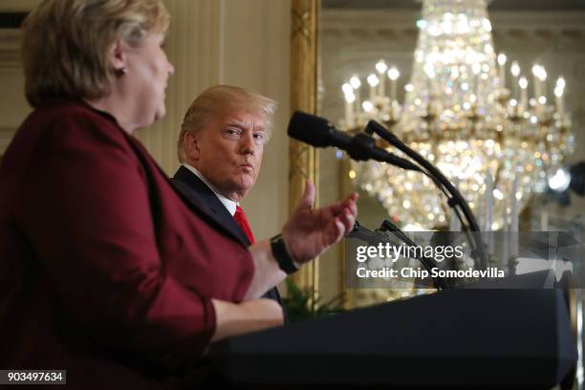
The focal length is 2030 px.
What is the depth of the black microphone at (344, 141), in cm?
253.8
